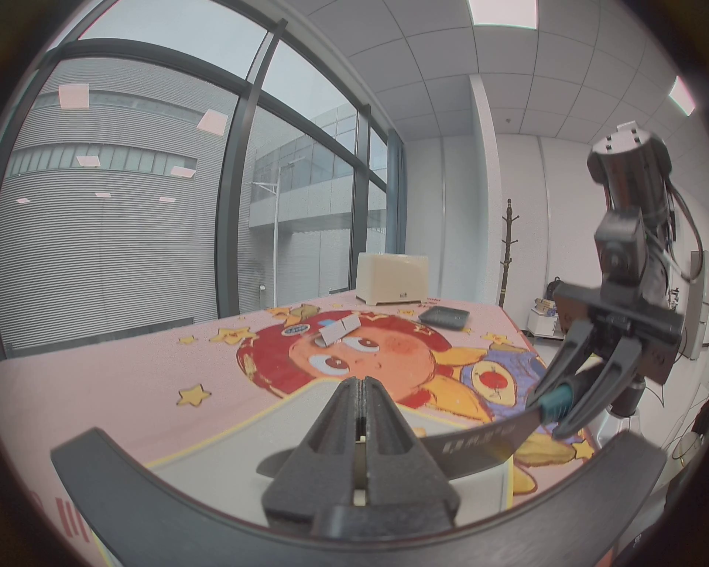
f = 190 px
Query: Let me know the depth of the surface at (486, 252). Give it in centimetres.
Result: 142.9 cm
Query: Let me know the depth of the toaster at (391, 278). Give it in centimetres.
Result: 57.4 cm
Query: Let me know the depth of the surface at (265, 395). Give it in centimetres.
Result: 16.6 cm
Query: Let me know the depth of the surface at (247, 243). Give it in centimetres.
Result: 107.3 cm
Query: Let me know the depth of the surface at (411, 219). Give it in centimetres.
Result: 277.5 cm
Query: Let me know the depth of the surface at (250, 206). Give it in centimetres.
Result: 105.5 cm
